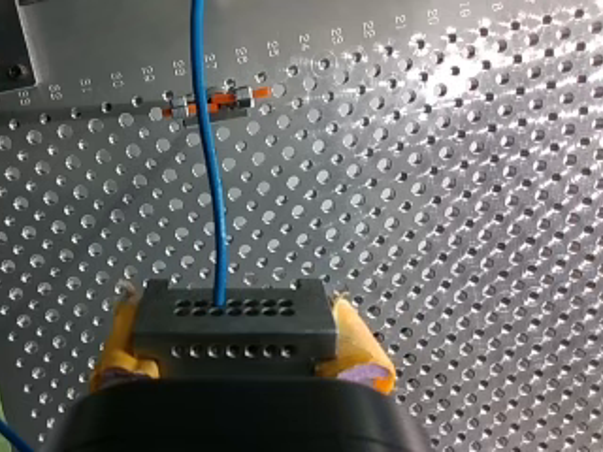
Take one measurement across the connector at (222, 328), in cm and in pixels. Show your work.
True size ≈ 4.1 cm
Endpoints: (134, 328), (334, 328)
Apparent size = 334 - 134 = 200 px
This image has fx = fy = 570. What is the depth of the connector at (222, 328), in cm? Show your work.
Depth = focal length × true size / apparent size = 570 × 4.1 / 200 = 11.7 cm
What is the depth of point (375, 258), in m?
0.39
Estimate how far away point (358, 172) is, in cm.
37.6
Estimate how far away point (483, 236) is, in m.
0.39
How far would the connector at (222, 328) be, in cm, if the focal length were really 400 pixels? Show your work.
Depth = focal length × true size / apparent size = 400 × 4.1 / 200 = 8.2 cm
